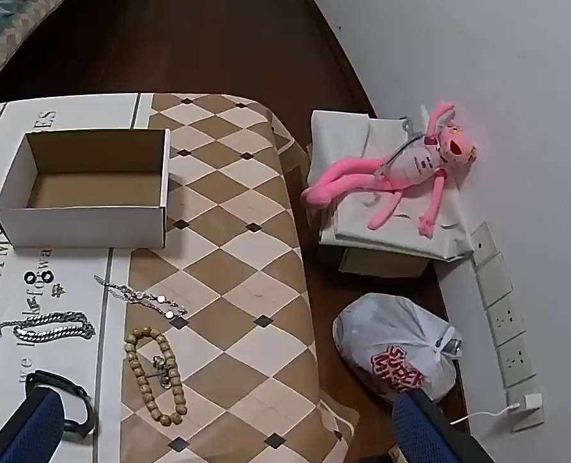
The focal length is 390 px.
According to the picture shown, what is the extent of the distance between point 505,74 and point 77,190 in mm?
836

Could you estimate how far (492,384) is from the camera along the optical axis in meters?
0.70

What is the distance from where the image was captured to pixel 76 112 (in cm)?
51.0

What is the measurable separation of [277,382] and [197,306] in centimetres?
11.0

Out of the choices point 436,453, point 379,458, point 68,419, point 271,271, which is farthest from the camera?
point 379,458

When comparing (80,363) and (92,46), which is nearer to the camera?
(80,363)

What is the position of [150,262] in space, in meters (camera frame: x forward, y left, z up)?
(0.395, 0.141, -0.031)

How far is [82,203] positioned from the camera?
0.41m

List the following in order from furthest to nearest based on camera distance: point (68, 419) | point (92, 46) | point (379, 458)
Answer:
point (92, 46) > point (379, 458) > point (68, 419)

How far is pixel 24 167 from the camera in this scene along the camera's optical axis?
0.38 m

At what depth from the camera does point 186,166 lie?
488 millimetres

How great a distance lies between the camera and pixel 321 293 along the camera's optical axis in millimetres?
939

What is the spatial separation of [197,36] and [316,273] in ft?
4.16

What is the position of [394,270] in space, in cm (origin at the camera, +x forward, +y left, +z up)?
(91.2, -26.0, -8.8)

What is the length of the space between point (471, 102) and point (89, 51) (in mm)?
1432

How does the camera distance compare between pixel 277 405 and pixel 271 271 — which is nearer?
pixel 277 405

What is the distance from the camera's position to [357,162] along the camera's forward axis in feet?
3.04

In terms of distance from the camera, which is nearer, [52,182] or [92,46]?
[52,182]

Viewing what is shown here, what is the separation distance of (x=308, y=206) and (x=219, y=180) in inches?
12.80

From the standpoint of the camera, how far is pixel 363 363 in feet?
2.46

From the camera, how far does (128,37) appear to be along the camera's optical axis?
1503 millimetres

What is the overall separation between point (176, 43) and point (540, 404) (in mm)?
1752

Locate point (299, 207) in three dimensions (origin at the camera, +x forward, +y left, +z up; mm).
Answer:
(1048, -37, 64)
